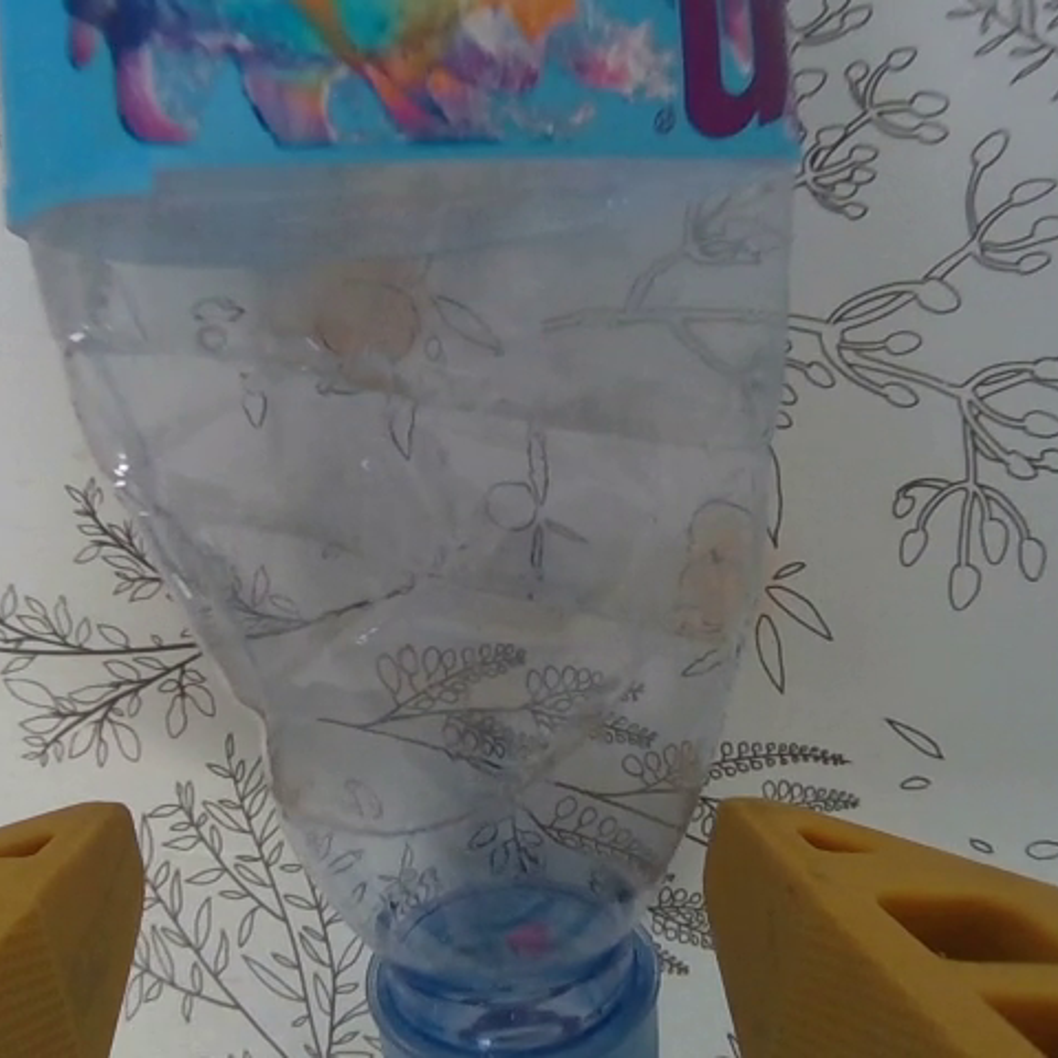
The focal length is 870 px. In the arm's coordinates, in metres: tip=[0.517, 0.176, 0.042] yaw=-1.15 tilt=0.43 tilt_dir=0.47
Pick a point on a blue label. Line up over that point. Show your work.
Blue label: pixel (395, 148)
Spot straight below the gripper: (426, 781)
Error right in the picture ≈ -0.002 m
Error up in the picture ≈ 0.062 m
Picture right, in the arm's axes = (cos(yaw), sin(yaw)) = (cos(-1.15), sin(-1.15)) = (0.408, -0.913)
Picture up, in the arm's axes = (-sin(yaw), cos(yaw)) = (0.913, 0.408)
Move = error right × picture right + error up × picture up = -0.002 × (0.408, -0.913) + 0.062 × (0.913, 0.408) = (0.056, 0.027) m
Goal = tip + move = (0.517, 0.176) + (0.056, 0.027) = (0.573, 0.203) m
Distance to move = √(0.056² + 0.027²) = 0.062 m
Lined up to begin with (within 0.02 m)? 0.062 ≥ 0.02, so no
